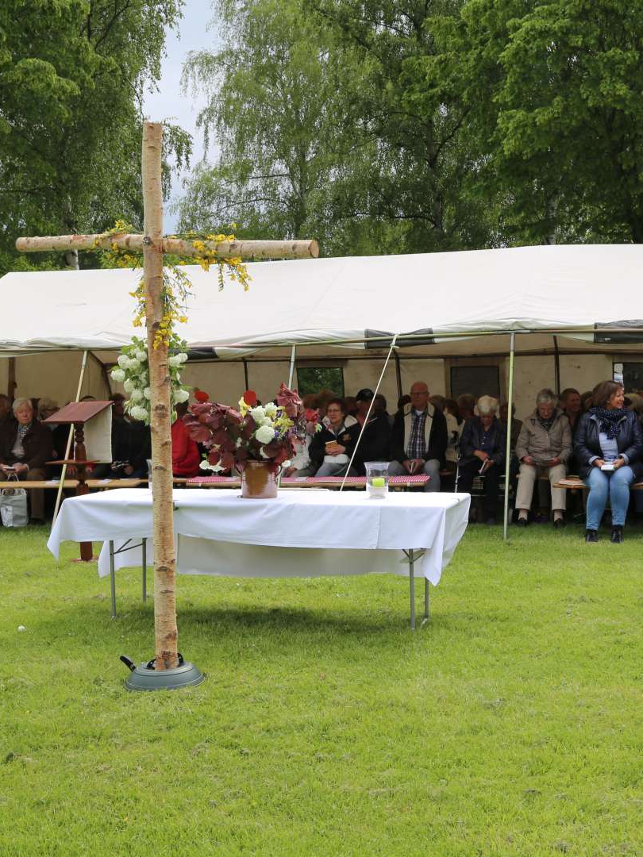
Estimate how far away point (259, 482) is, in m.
6.12
